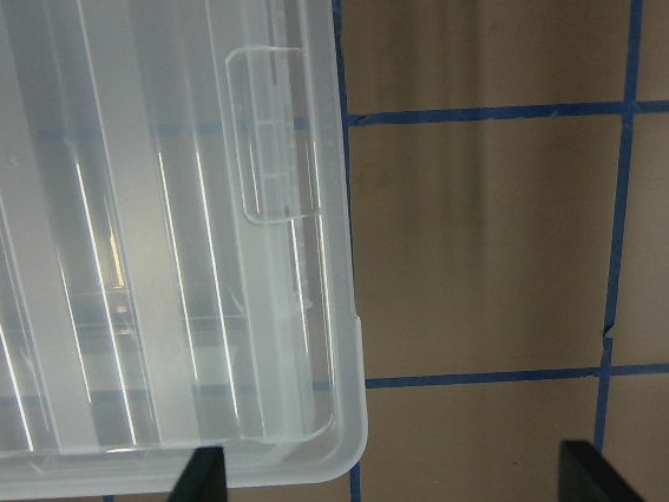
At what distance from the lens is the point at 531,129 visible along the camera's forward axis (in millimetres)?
455

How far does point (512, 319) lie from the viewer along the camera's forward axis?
0.498 meters

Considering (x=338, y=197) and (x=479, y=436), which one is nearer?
(x=338, y=197)

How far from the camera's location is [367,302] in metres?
0.496

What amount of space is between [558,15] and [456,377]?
1.057 ft

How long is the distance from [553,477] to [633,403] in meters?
0.107

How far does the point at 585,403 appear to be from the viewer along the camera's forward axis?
0.520m

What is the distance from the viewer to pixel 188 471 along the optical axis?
131 mm

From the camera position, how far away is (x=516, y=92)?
1.469 ft

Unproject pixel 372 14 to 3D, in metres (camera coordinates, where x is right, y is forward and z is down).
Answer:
(0.030, 0.433, -0.185)

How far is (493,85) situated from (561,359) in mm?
258

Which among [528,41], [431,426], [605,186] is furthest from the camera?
[431,426]

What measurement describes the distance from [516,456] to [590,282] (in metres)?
0.188

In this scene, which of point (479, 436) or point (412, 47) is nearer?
point (412, 47)

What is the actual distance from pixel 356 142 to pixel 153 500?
1.324 ft

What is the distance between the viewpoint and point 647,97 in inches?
17.63

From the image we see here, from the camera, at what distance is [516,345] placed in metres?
0.505

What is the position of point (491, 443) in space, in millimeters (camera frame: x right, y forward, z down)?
(154, 531, 188)

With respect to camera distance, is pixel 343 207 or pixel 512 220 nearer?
pixel 343 207

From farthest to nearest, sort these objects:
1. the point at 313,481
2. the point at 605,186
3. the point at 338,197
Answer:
the point at 605,186, the point at 313,481, the point at 338,197

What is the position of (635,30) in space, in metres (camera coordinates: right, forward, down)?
(0.241, 0.435, -0.177)

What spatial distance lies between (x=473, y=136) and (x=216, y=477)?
0.383m

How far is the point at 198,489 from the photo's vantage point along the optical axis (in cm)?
12.3
